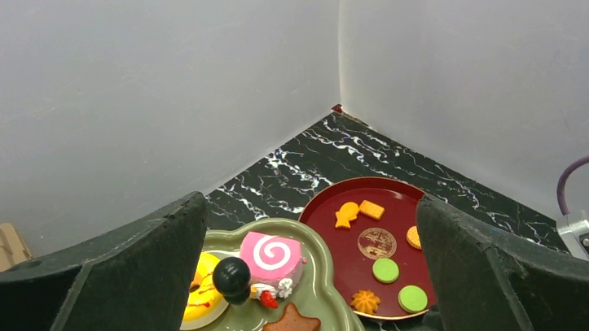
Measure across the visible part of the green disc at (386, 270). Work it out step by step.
True size ≈ 4.5 cm
Opposite edges: (372, 270), (398, 270)
Size in pixels = 398 - 372 = 26 px
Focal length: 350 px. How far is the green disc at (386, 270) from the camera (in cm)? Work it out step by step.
Depth = focal length * true size / size in pixels = 350 * 4.5 / 26 = 60.6 cm
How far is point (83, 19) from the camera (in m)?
0.485
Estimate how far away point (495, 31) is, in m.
0.616
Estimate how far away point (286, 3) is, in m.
0.724
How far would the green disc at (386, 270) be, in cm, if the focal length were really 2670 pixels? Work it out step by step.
Depth = focal length * true size / size in pixels = 2670 * 4.5 / 26 = 462.1 cm
